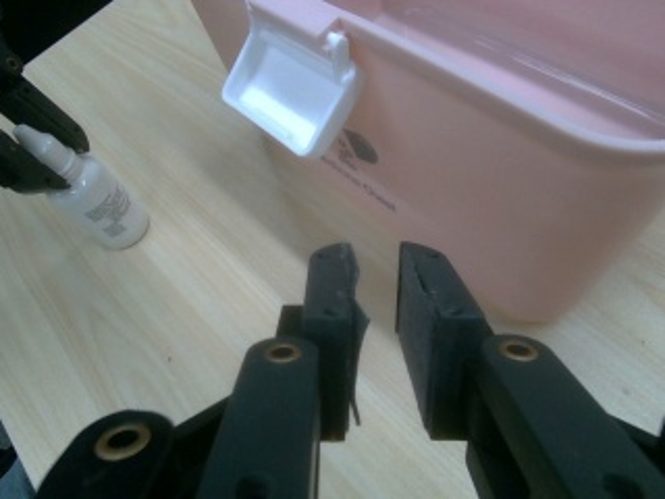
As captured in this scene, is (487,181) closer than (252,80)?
Yes

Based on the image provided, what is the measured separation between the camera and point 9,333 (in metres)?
0.253

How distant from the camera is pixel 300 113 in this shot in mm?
143

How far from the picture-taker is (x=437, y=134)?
0.128 meters

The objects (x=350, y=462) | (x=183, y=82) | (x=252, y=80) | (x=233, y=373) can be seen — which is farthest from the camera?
(x=183, y=82)

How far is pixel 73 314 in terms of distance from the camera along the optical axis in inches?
9.90

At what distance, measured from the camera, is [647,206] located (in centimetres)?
10.5

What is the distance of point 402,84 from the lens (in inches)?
4.83

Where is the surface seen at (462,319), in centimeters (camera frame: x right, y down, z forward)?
(2.1, 1.1, 7.3)

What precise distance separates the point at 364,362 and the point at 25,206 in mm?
247

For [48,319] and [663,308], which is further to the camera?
[48,319]

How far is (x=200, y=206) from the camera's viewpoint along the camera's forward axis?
269 mm

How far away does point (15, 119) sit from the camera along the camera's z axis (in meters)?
0.210

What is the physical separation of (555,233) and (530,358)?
0.068 metres

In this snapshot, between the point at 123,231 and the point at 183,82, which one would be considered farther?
the point at 183,82

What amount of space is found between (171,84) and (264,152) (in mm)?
105

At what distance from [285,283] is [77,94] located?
237mm

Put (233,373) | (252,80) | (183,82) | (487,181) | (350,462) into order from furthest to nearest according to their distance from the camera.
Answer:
(183,82) → (233,373) → (350,462) → (252,80) → (487,181)

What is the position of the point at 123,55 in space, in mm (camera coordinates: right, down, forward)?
(-162, -151, 348)

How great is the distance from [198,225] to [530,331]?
0.185 meters

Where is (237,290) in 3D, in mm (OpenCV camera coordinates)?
(-50, 21, 240)

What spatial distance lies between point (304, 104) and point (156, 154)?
187mm

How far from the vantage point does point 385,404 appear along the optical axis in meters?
0.200
